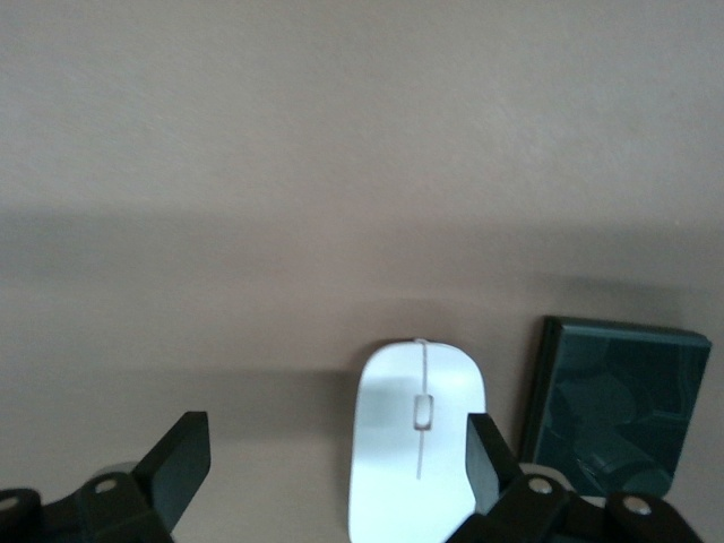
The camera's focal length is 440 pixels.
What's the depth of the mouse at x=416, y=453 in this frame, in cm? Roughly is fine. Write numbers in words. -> Nineteen centimetres.
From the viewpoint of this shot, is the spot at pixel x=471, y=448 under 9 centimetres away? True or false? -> False.
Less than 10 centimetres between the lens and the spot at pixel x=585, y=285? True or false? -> False.
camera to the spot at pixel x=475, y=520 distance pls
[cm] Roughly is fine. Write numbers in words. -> Nine centimetres.
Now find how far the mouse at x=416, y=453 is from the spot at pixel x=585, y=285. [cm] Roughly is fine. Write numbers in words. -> Eleven centimetres.
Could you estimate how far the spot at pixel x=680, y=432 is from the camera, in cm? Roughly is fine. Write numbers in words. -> Twenty centimetres.
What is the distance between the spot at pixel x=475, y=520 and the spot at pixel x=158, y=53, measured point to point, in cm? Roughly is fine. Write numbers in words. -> Nineteen centimetres.
